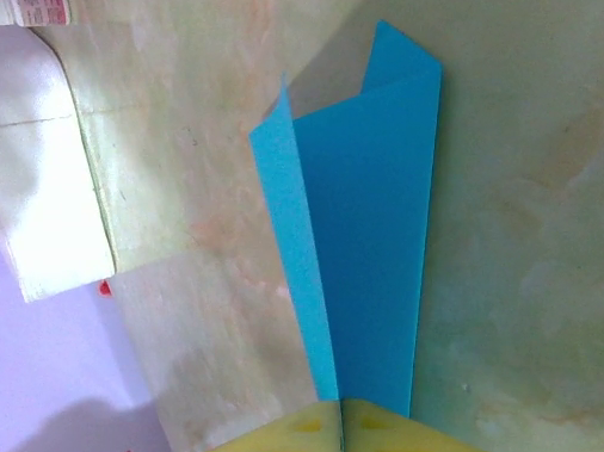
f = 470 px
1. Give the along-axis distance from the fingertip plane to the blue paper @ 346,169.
Roughly 2.5 centimetres
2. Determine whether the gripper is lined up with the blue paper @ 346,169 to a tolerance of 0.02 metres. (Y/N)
N
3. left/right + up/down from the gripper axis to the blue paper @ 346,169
0.1 centimetres to the right, then 4.5 centimetres up
